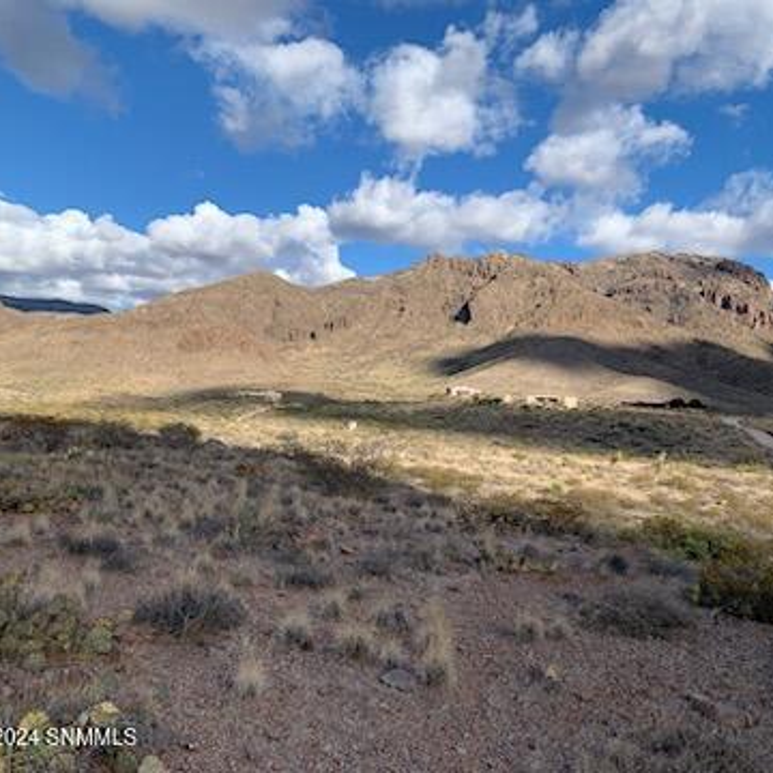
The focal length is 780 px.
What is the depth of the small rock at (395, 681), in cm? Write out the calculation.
Opposite edges: (380, 675), (417, 686)
Physical size ~ 33.4 cm
Size in the image = sqrt((417 - 380)**2 + (686 - 675)**2) = 39 px
Depth = focal length * physical size / size in the image = 780 * 33.4 / 39 = 668.0 cm
